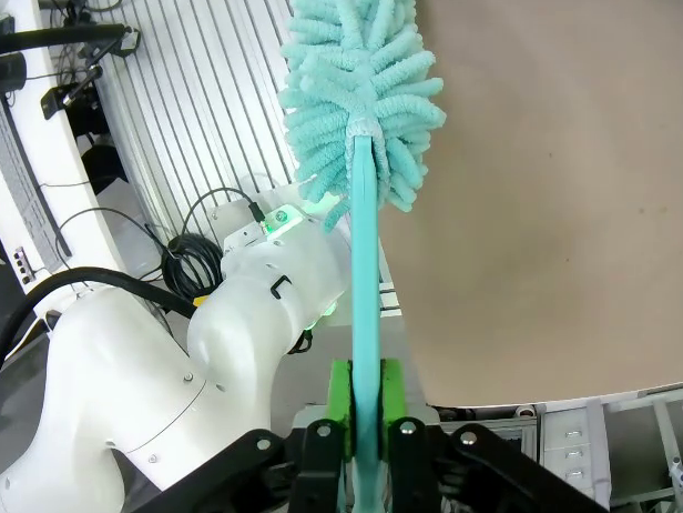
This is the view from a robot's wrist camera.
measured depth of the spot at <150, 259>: 0.747 m
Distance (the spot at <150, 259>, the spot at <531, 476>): 0.799 m
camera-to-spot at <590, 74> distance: 0.265 m
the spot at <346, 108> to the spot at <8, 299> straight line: 1.509 m
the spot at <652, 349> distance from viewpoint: 0.336 m
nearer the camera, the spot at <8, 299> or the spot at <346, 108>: the spot at <346, 108>
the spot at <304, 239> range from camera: 0.531 m
